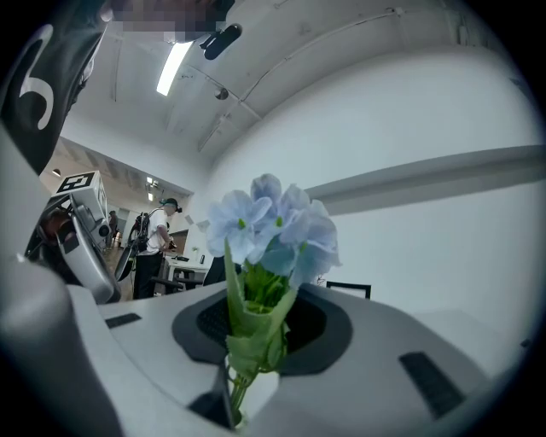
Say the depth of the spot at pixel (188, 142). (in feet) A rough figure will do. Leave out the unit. 8
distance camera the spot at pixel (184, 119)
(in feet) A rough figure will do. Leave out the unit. 6
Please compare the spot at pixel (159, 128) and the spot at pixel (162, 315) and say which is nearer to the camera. spot at pixel (162, 315)
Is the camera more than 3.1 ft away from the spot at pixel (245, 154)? Yes
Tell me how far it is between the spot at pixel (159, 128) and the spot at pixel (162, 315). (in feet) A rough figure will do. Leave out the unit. 11
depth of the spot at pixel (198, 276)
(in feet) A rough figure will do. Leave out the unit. 5
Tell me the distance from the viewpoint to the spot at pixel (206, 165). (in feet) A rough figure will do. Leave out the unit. 9
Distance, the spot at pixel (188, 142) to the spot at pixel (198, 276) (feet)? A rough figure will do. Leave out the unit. 9
